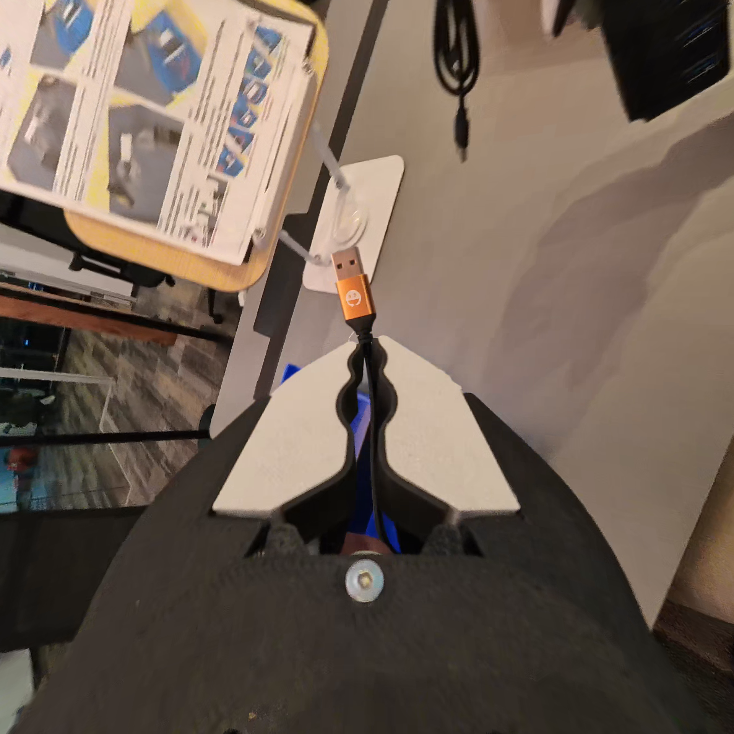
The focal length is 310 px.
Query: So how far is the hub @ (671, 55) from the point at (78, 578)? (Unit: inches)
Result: 57.0 in
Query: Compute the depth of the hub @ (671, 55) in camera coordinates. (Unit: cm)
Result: 17.4 cm
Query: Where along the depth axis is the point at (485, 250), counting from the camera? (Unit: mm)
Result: 378 mm
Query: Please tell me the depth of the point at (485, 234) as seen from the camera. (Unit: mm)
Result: 381 mm
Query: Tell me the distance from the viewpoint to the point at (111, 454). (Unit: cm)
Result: 324.1 cm
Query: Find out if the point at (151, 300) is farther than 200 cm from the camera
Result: Yes
